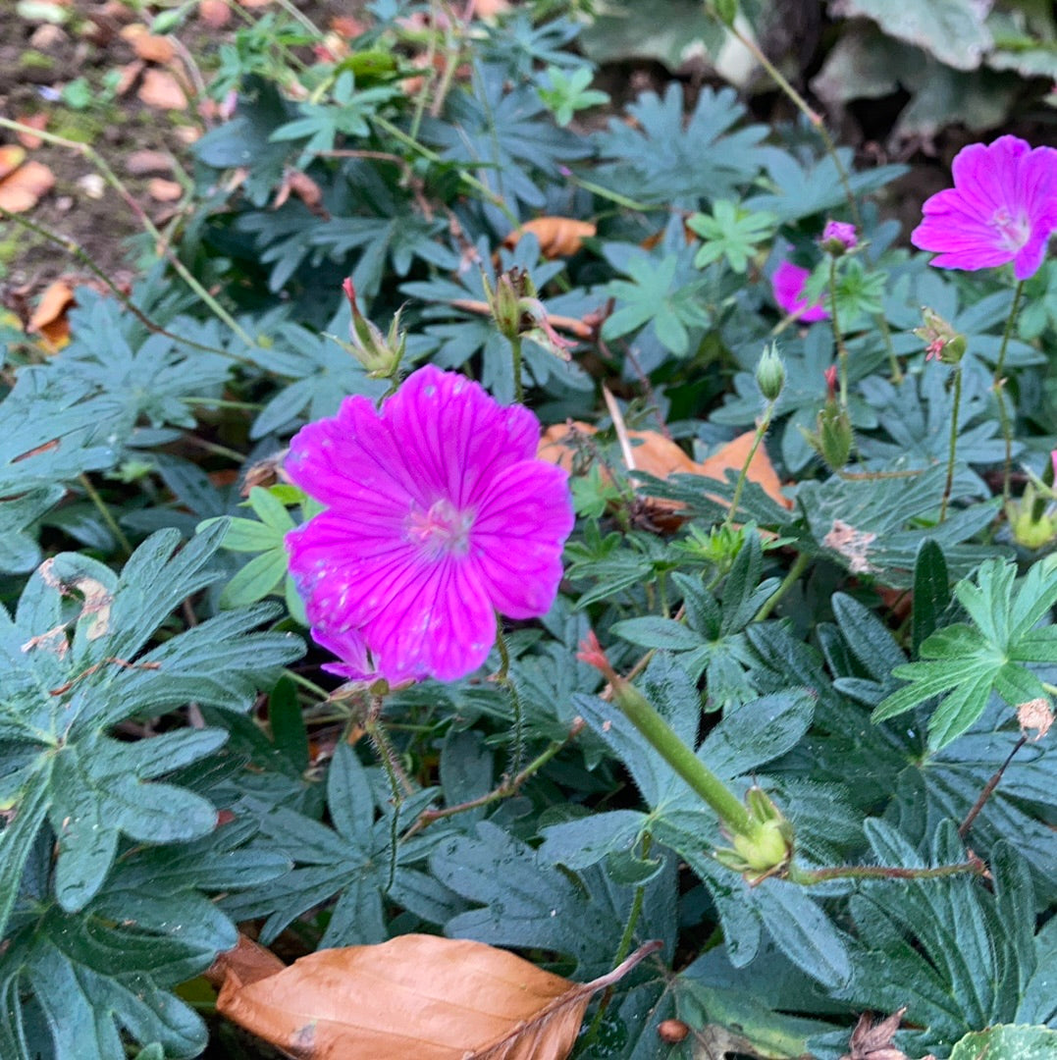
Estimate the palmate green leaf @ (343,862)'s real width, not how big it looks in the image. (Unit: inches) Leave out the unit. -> 1.3
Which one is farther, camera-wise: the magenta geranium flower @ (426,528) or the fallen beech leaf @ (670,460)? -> fallen beech leaf
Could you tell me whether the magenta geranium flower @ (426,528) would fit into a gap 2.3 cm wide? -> Nope
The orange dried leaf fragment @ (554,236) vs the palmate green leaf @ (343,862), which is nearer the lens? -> palmate green leaf
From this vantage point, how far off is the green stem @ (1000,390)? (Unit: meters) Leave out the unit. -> 0.237
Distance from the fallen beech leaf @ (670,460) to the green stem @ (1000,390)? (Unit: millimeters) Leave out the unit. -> 64
